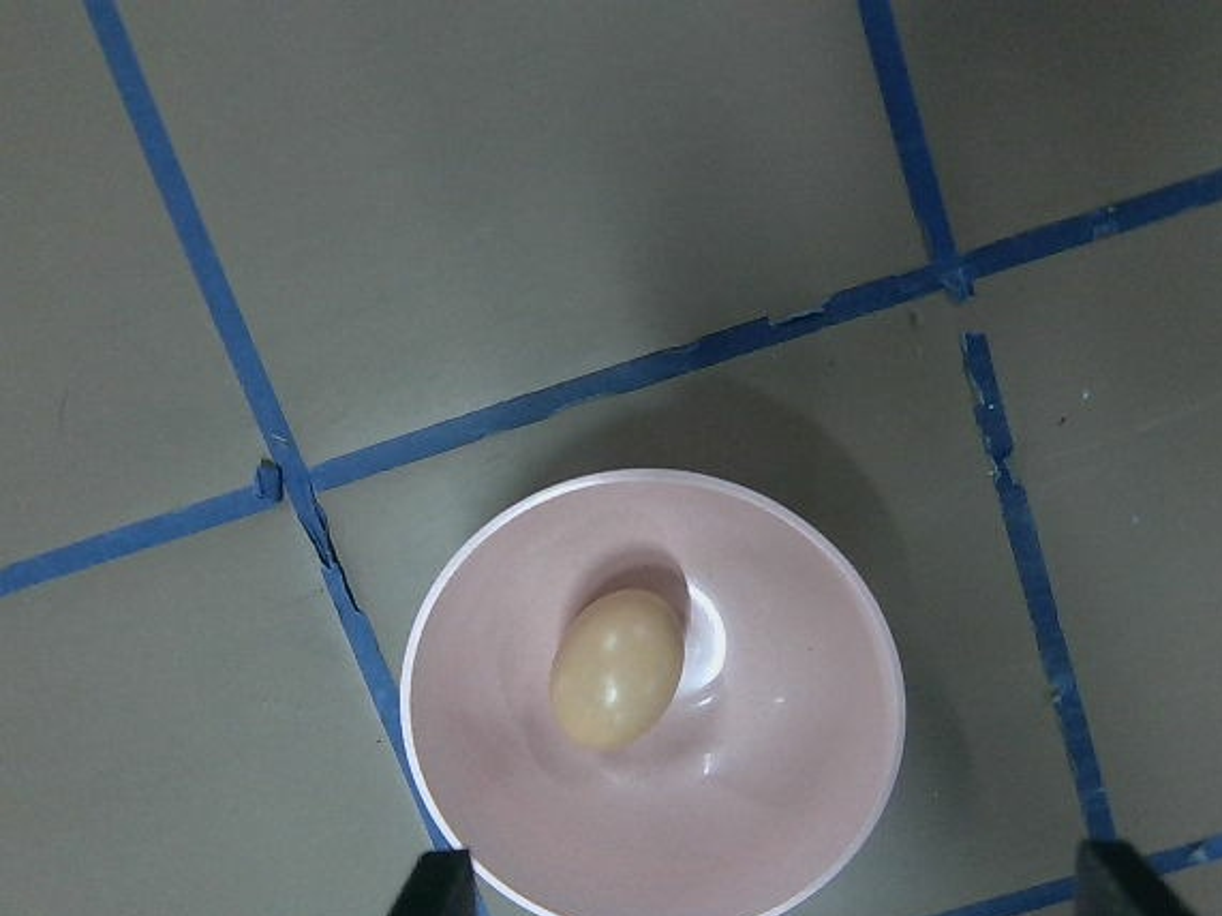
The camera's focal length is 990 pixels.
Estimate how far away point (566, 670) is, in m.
0.336
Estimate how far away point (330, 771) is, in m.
0.373
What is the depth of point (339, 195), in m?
0.330
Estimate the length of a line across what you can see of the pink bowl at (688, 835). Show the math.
True span ≈ 14.7 cm
Opposite edges: (403, 706), (904, 706)
Span in pixels = 904 - 403 = 501 px
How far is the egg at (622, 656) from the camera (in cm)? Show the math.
True span ≈ 5.6 cm
Opposite edges: (579, 744), (654, 594)
Span in pixels = √((654 - 579)² + (744 - 594)²) = 168 px
Distance from the camera = focal length · true span / span in pixels = 990 · 5.6 / 168 = 33.0 cm
